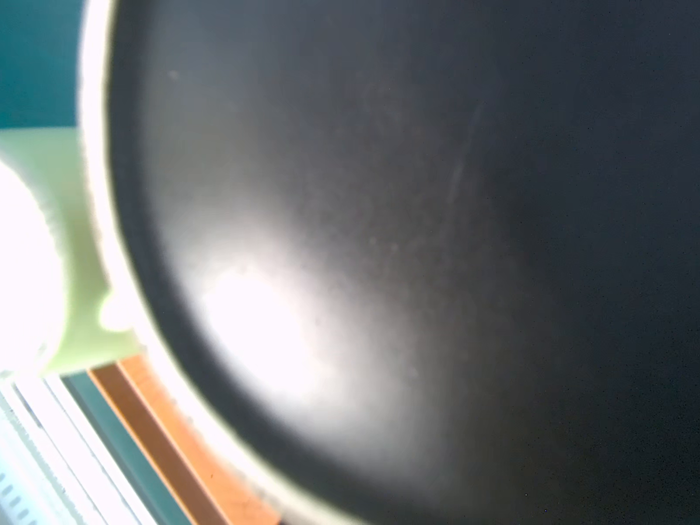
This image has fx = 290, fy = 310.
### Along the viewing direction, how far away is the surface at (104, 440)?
about 229 millimetres

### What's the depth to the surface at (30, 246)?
about 67 millimetres

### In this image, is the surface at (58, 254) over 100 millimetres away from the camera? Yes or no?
no

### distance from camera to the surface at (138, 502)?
about 231 millimetres

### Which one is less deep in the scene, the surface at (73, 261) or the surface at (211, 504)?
the surface at (73, 261)

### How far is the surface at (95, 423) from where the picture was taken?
about 229 millimetres

